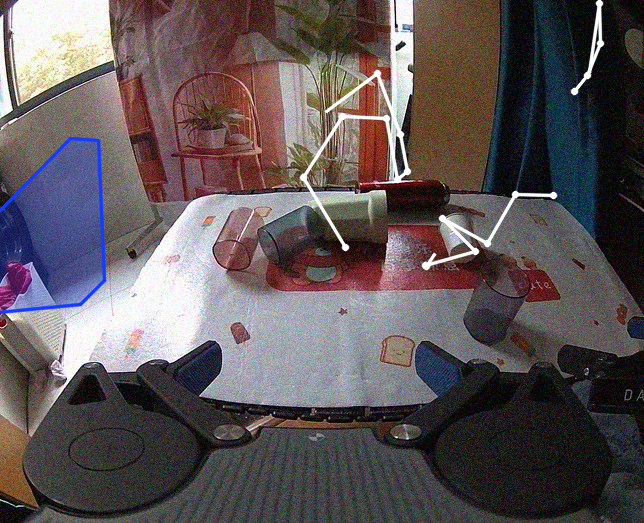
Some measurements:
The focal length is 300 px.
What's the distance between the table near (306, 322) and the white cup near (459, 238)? 27.2 centimetres
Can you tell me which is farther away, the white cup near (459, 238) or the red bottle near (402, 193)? the red bottle
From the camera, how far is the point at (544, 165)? 58.2 centimetres
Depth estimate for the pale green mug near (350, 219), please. 46.8 centimetres
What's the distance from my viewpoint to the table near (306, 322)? 38.9 centimetres
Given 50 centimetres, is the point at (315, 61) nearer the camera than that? no
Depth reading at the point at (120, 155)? 131.5 centimetres
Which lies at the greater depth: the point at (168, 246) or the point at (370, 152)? the point at (370, 152)
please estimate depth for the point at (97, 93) 103.4 centimetres
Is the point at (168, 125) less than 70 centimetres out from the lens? no
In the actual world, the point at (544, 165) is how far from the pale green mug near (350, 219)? 58.5 centimetres
